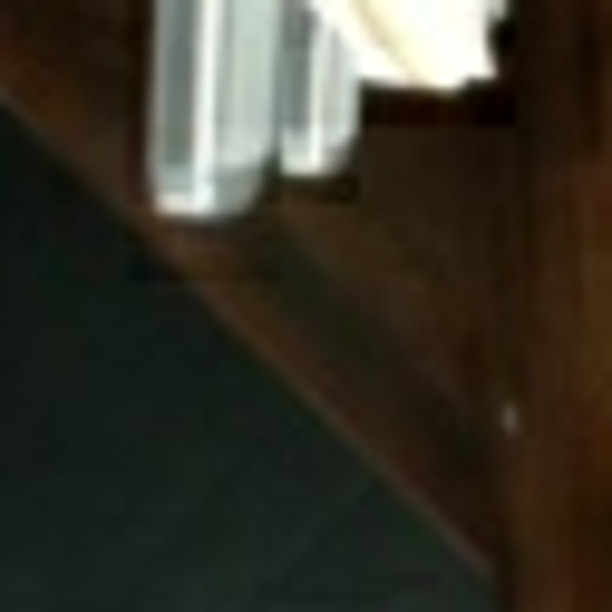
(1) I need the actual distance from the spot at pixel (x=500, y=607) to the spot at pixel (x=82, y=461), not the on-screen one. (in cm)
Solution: 31.8cm
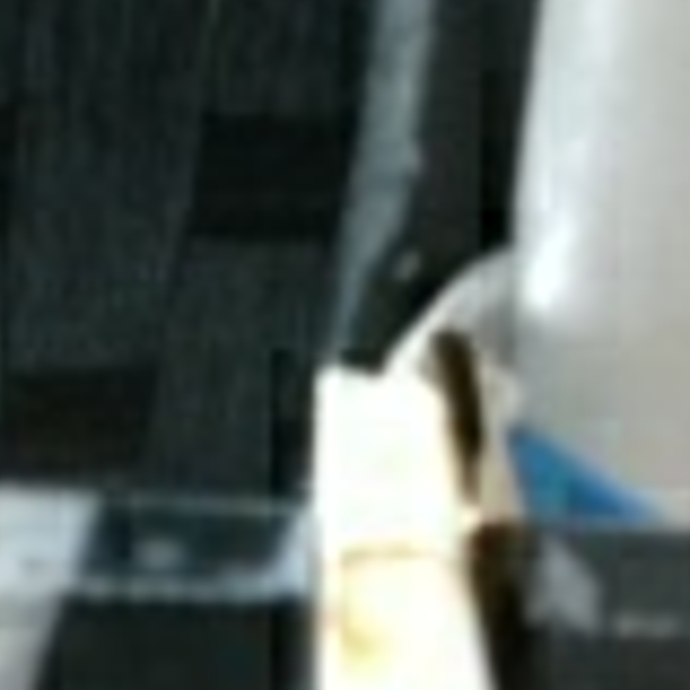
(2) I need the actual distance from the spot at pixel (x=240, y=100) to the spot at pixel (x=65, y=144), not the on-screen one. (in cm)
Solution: 3.7cm
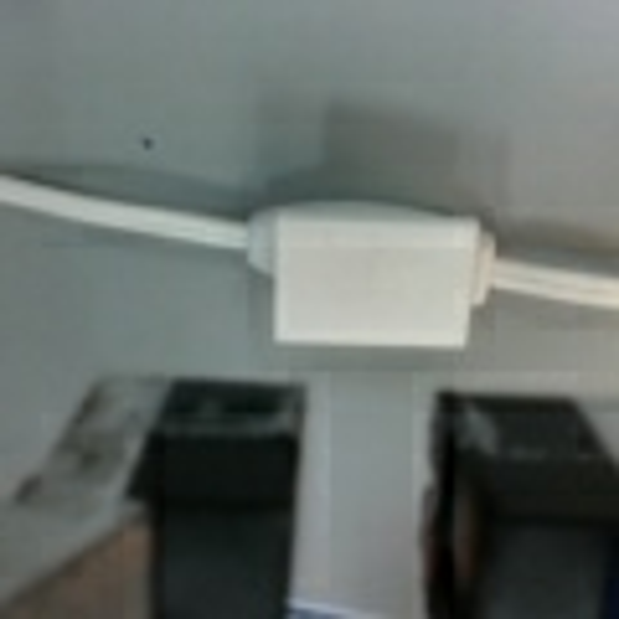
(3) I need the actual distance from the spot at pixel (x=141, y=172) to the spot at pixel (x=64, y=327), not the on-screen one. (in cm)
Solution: 5.3cm
